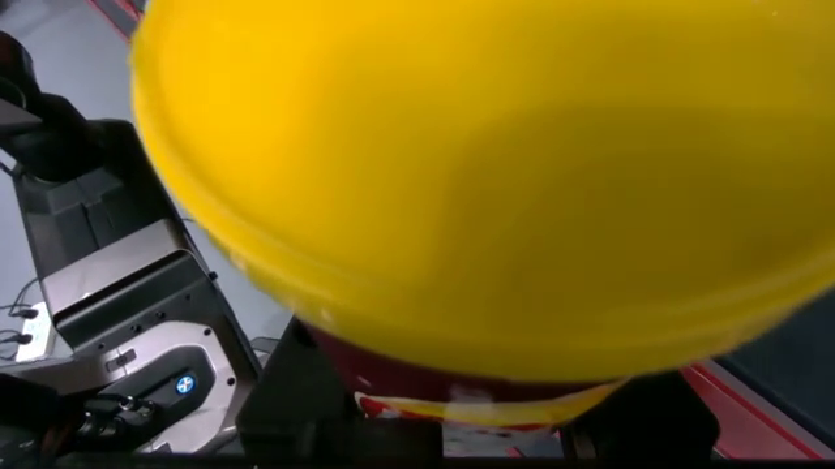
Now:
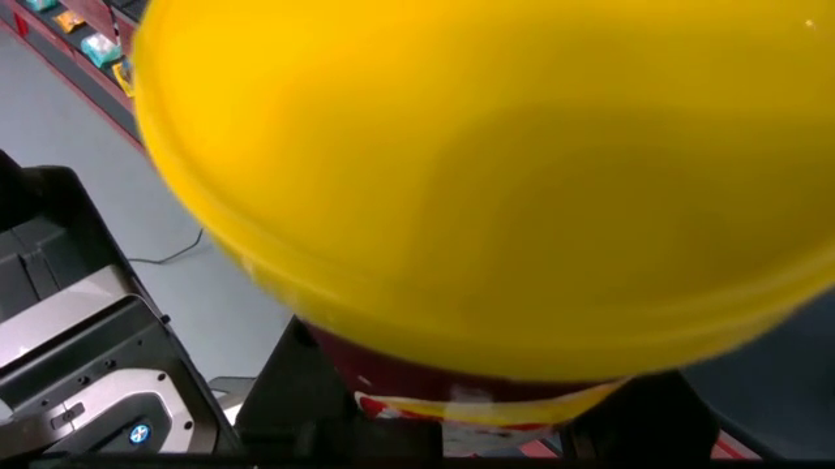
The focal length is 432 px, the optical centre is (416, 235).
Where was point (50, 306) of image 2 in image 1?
[108, 255]
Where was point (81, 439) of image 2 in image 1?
[132, 384]
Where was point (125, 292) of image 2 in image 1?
[177, 246]
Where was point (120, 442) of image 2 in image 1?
[167, 390]
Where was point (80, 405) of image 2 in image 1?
[132, 352]
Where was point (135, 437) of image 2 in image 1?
[181, 387]
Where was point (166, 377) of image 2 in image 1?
[211, 332]
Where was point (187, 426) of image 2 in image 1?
[229, 382]
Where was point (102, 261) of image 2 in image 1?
[156, 215]
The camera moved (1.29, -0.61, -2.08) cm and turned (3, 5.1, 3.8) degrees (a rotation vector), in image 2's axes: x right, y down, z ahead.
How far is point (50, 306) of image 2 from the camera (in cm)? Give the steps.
Same point in image 1: (108, 255)
Lens distortion: small
Without the rotation = (108, 255) rotated by (-3, -5.1, -3.8) degrees = (47, 303)
Parallax in x = 47 − 50 = -3 px, too small to triangulate
Estimated depth ≈ 42.8 cm
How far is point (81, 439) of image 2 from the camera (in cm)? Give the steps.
Same point in image 1: (132, 384)
Lens distortion: small
Without the rotation = (132, 384) rotated by (-3, -5.1, -3.8) degrees = (79, 442)
Parallax in y = 442 − 439 = 3 px, too small to triangulate
Estimated depth ≈ 44.2 cm
